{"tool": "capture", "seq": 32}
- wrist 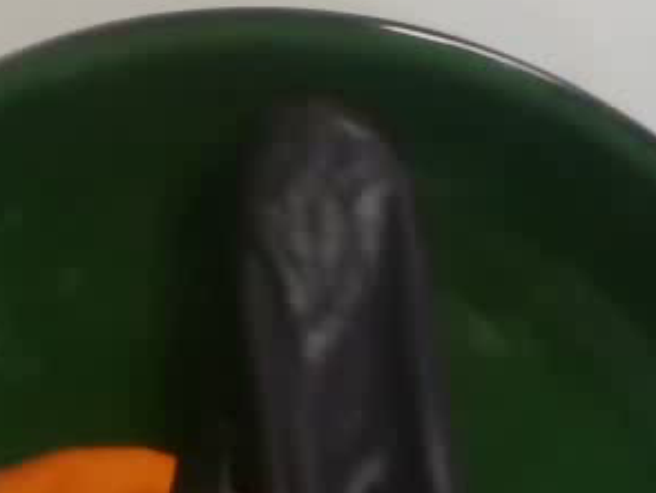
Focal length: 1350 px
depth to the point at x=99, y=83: 23.0 centimeters
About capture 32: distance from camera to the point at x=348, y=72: 24.1 centimeters
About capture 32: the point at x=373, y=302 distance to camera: 21.9 centimeters
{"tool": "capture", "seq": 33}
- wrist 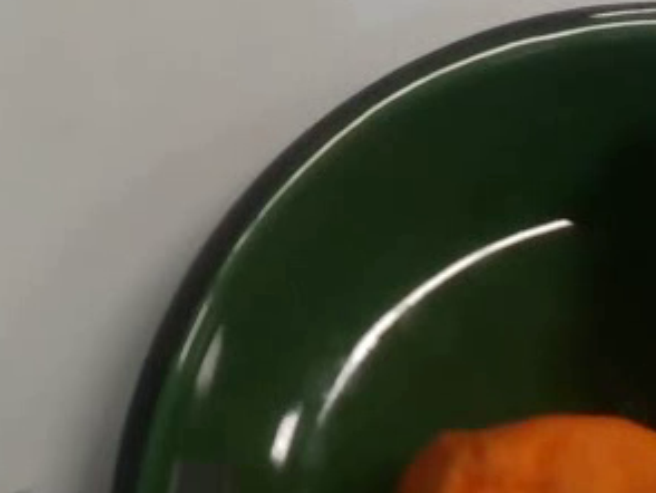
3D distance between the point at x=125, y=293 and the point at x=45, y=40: 5.5 centimeters
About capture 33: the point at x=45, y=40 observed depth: 26.5 centimeters
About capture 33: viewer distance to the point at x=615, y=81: 24.9 centimeters
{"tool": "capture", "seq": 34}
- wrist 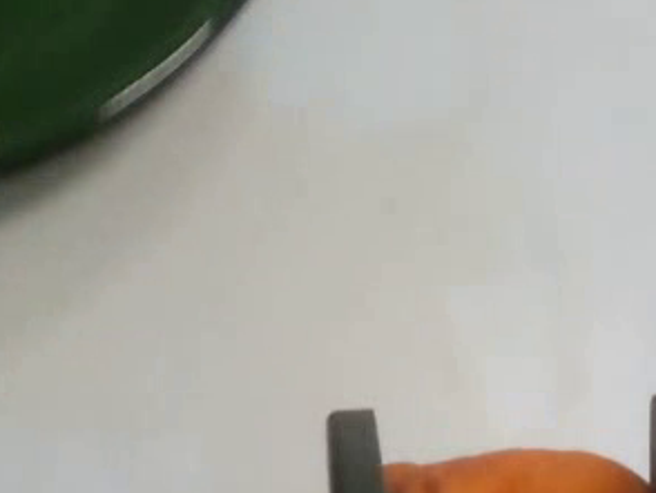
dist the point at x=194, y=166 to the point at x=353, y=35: 4.8 centimeters
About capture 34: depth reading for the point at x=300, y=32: 29.1 centimeters
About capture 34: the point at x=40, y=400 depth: 25.6 centimeters
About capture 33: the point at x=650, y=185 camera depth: 25.1 centimeters
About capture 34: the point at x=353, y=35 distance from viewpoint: 29.4 centimeters
